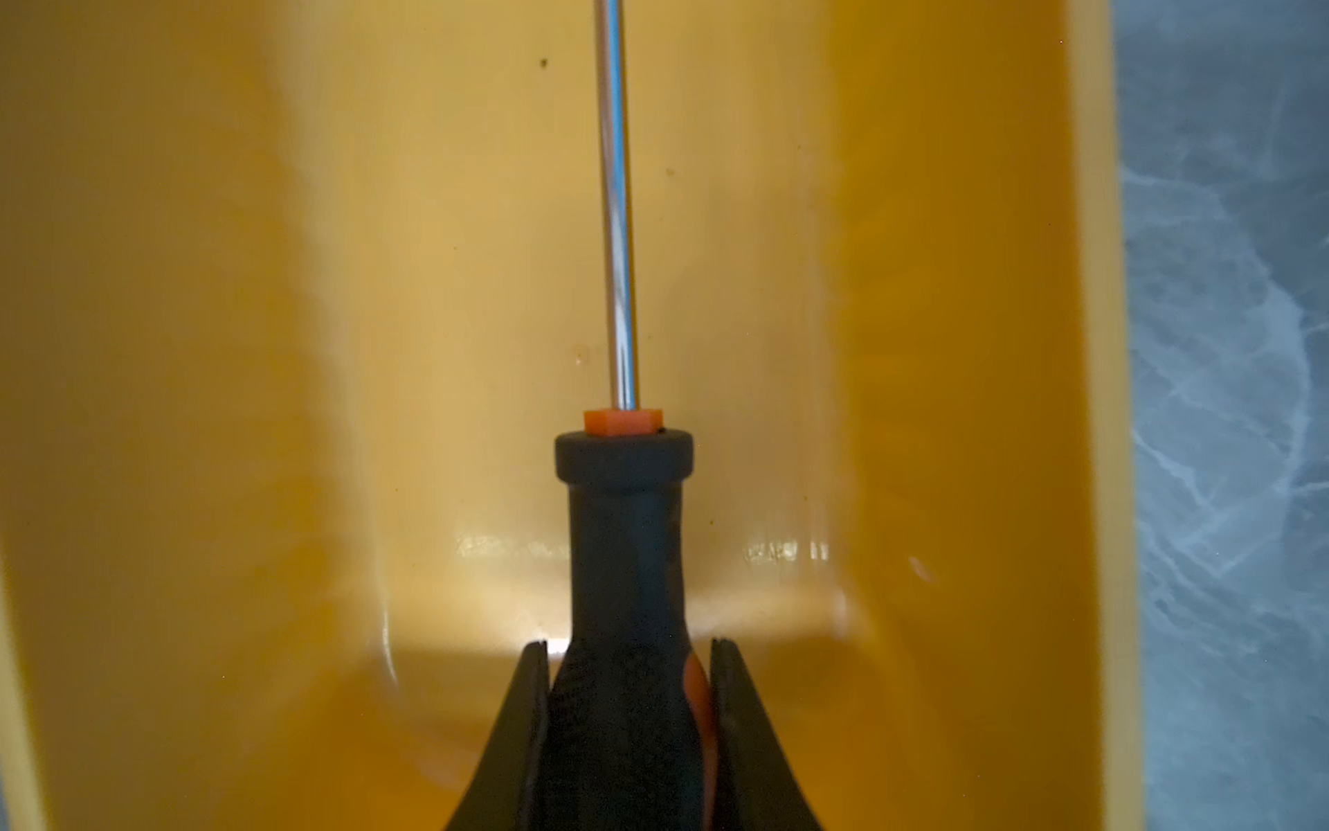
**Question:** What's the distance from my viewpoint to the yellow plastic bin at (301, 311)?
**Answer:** 0.119 m

